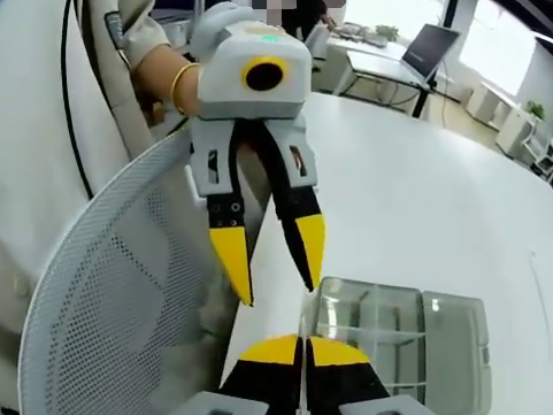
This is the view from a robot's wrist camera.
Is the camera closer to the table at x=430, y=177 than to the open plastic box at x=453, y=350? (yes/no)
no
What distance is there between point x=336, y=391 and point x=205, y=163?
14.2 cm
What depth would a depth sensor at the camera report for point x=462, y=200?
40.0 cm
